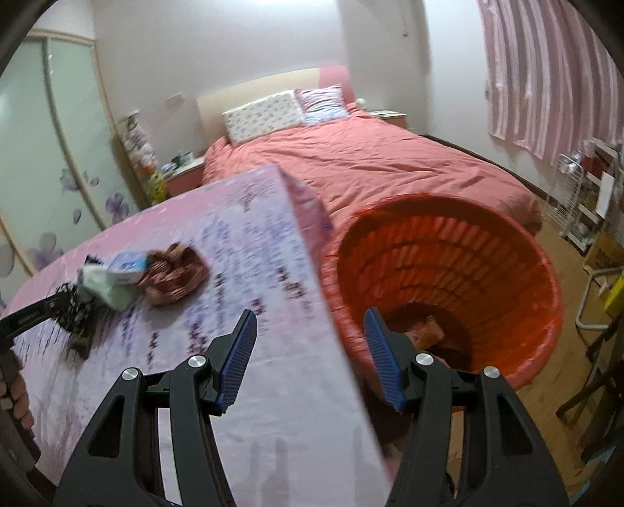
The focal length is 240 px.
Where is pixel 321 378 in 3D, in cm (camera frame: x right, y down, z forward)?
(0.7, 8.7, 15.1)

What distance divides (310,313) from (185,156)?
220.8 centimetres

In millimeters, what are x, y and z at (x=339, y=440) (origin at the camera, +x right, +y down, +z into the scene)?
(17, 116, 116)

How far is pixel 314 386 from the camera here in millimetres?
147

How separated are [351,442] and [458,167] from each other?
1.153m

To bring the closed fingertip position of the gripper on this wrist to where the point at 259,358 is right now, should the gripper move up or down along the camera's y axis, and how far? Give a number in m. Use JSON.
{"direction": "down", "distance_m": 0.045}

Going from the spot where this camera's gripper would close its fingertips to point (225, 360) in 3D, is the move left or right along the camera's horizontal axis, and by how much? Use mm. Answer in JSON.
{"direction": "left", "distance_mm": 33}

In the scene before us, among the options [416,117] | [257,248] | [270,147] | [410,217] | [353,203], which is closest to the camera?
[257,248]

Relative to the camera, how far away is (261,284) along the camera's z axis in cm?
22.8

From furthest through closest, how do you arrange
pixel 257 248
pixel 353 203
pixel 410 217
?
1. pixel 353 203
2. pixel 410 217
3. pixel 257 248

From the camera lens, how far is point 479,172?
0.834 meters

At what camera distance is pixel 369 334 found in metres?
0.107

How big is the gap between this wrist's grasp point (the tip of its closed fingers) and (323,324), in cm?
6.0

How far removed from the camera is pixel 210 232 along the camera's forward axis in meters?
0.317

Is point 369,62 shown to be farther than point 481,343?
Yes

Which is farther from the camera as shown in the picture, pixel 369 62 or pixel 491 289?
pixel 369 62

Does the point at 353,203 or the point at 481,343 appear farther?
the point at 353,203

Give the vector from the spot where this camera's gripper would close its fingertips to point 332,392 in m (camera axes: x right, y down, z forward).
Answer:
(0.013, 0.057, 0.013)

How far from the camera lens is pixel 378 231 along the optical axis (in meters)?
0.323

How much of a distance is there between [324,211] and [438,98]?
278.0 cm

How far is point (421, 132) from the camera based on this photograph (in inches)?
101.87

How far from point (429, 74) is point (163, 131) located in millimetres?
2994

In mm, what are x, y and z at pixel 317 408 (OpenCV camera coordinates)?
(3, 102, 135)

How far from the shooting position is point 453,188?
0.778m

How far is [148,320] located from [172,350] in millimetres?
61

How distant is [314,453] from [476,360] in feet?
1.062

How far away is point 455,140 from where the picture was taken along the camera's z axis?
2241 millimetres
